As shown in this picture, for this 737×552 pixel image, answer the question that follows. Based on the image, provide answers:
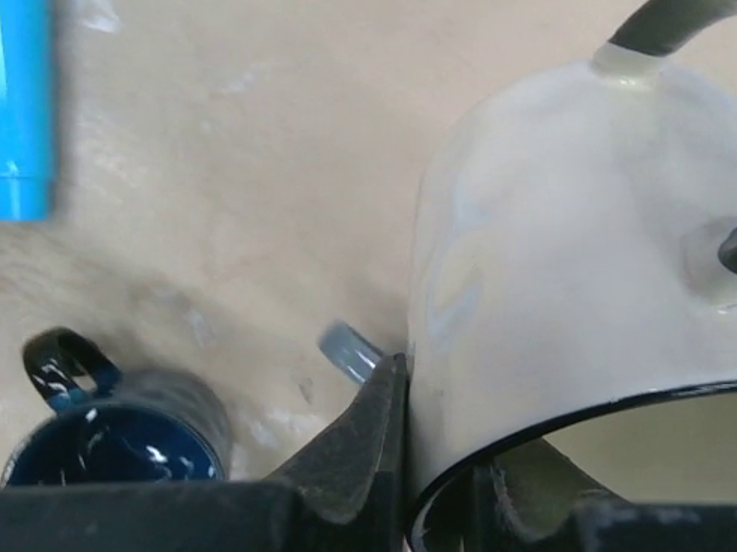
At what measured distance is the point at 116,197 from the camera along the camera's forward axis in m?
0.356

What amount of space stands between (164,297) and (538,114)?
287 mm

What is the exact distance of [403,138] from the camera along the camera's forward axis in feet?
1.221

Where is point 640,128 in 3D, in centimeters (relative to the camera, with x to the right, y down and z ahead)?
(4.4, -2.4, 10.2)

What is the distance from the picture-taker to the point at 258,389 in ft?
1.224

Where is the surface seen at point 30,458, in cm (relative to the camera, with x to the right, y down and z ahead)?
(-13.8, 7.5, 28.2)

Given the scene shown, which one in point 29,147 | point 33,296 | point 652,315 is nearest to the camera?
point 652,315

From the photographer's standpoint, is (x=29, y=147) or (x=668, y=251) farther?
(x=29, y=147)

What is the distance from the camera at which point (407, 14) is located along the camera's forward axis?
367mm

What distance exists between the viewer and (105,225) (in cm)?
35.7

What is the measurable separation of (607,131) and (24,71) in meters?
0.301

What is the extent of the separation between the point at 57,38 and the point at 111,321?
146mm

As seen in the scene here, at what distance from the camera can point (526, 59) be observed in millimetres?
377

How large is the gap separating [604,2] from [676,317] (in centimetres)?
36.3

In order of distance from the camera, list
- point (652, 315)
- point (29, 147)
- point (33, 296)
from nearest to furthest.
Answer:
point (652, 315), point (29, 147), point (33, 296)

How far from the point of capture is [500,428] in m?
0.082

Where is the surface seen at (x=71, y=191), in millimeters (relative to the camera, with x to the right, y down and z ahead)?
(-151, -43, 354)

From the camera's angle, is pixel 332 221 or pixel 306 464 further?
pixel 332 221

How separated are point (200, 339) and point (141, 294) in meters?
0.038

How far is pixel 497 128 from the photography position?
12.0cm

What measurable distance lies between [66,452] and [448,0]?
0.982 feet

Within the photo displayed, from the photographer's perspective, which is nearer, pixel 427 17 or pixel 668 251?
pixel 668 251

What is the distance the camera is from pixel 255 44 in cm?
35.9
